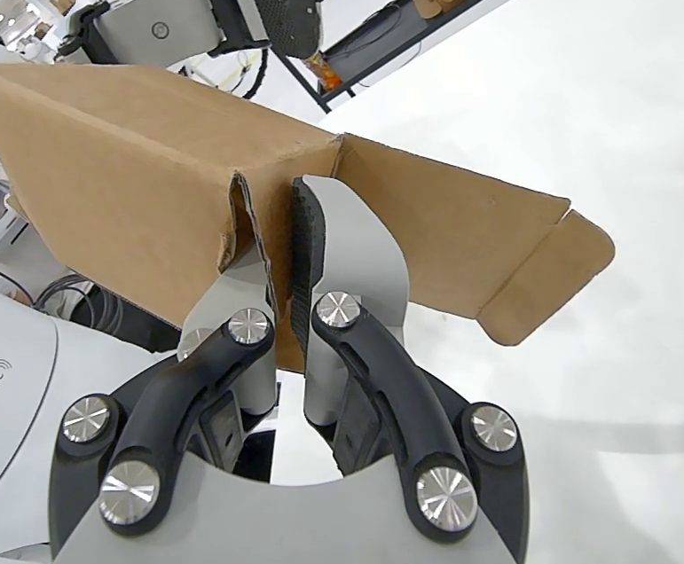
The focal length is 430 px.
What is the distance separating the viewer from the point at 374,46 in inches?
45.92

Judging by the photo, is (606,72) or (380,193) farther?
(606,72)

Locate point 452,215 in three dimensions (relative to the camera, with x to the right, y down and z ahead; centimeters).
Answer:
(3.7, -2.2, 14.6)

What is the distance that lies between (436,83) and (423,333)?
0.31m

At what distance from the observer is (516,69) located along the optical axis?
40.8cm

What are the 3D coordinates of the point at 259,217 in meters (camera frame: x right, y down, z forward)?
(-0.021, -0.016, 0.103)

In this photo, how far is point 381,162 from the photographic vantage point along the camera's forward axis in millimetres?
143

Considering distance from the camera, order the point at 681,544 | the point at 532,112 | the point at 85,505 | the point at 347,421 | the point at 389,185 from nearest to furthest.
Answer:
the point at 85,505 < the point at 347,421 < the point at 389,185 < the point at 681,544 < the point at 532,112

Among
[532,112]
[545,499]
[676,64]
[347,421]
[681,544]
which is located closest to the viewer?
[347,421]

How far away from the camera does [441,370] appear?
1.060 feet

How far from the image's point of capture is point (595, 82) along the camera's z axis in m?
0.34

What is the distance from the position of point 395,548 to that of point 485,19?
0.57 m

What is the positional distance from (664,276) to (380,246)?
0.797 ft

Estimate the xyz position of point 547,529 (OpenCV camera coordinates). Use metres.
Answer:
(0.105, 0.127, 0.244)

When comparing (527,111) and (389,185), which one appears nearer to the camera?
(389,185)

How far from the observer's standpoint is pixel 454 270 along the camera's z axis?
0.518 feet

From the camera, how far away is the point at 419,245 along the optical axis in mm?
158

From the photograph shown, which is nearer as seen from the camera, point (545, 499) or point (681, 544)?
point (681, 544)

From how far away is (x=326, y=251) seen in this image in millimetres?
95

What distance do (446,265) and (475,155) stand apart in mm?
274

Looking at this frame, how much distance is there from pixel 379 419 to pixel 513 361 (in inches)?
9.55

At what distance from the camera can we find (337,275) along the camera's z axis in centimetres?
9.3
